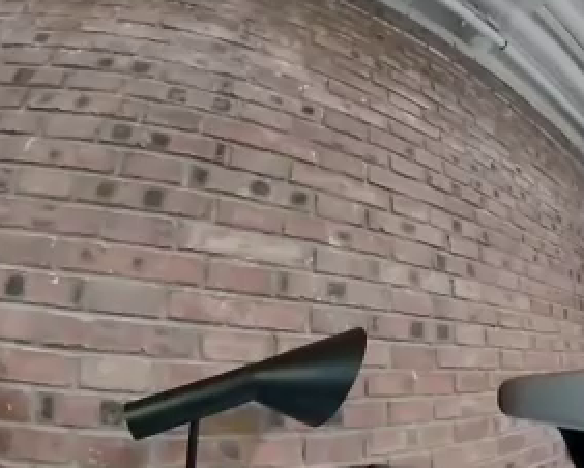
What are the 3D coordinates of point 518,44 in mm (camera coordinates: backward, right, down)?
(-1079, 883, -874)

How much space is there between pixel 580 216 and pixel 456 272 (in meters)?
1.077

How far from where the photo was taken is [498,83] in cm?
122.2

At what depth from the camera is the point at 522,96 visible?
1307mm

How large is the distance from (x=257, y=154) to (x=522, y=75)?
1402mm

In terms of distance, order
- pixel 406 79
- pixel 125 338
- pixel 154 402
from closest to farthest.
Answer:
pixel 154 402, pixel 125 338, pixel 406 79

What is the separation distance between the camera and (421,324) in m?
0.619

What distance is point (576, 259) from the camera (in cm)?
98.7

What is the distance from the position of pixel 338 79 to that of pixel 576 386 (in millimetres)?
865

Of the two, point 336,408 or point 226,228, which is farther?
point 226,228

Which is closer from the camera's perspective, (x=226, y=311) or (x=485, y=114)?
(x=226, y=311)

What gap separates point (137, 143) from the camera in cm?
58.3

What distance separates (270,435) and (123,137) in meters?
0.585

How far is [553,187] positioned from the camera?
1.100 metres

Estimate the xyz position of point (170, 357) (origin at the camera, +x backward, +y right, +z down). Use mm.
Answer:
(-460, -194, 180)

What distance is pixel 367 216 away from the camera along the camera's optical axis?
2.226 ft

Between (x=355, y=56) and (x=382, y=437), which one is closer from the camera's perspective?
(x=382, y=437)

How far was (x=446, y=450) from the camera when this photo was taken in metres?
0.514

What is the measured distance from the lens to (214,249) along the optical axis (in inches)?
21.67

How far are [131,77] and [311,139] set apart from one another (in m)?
0.394

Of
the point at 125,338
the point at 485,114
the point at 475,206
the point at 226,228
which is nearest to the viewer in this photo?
the point at 125,338

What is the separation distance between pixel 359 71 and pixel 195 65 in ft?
1.414

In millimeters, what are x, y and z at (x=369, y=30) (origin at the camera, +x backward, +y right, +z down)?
(-976, 219, -682)
